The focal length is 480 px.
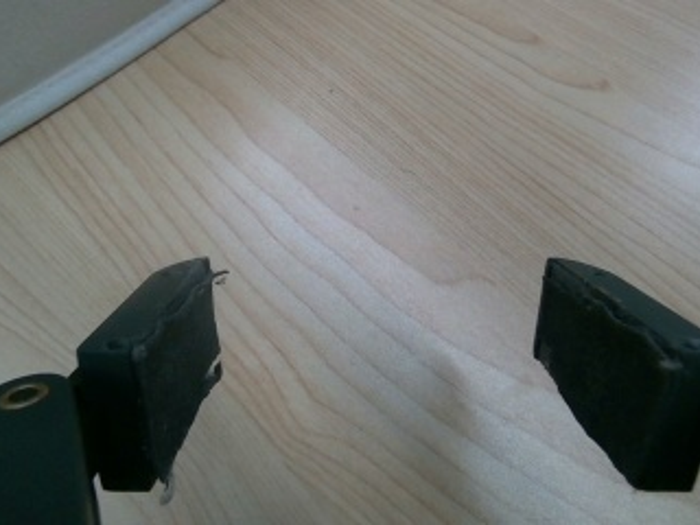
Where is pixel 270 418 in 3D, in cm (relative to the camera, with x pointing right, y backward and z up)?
(-2.4, -14.3, -4.7)

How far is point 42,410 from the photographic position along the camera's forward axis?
0.061 m

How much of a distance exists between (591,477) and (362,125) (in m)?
0.139

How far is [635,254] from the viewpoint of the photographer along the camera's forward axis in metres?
0.164

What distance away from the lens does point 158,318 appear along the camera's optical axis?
0.073 meters

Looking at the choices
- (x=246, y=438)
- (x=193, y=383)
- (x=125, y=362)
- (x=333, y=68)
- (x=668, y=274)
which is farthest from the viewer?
(x=333, y=68)

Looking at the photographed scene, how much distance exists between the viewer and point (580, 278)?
0.088m

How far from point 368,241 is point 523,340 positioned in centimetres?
6.0

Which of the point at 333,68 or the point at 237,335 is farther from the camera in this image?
the point at 333,68

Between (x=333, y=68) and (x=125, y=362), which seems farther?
(x=333, y=68)

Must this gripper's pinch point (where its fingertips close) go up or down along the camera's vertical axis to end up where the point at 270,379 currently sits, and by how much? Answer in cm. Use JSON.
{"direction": "down", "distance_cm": 3.0}

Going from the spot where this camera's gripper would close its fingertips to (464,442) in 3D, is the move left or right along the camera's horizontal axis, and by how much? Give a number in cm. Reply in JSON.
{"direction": "right", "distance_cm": 2.8}

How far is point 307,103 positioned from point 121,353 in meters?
0.143

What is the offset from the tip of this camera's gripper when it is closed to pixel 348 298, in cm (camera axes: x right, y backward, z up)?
(-0.6, -4.5, -0.5)

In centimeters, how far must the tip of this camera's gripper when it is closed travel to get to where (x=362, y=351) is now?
4.4

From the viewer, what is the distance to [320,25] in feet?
0.656

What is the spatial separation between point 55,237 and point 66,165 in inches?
1.16

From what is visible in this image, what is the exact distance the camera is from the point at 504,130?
0.182 metres

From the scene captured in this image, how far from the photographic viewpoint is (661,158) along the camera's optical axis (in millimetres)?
178

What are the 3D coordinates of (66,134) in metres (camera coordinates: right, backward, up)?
(-0.109, -0.179, 0.049)

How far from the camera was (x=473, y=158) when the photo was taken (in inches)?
6.97

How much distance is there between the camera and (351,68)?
19.2 cm

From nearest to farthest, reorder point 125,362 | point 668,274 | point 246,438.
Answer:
point 125,362 → point 246,438 → point 668,274

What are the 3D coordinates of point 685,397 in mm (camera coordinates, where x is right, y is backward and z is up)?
(46, -67, -19)

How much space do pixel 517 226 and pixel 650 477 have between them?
10.7 cm

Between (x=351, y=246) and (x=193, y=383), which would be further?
(x=351, y=246)

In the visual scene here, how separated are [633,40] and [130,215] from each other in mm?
212
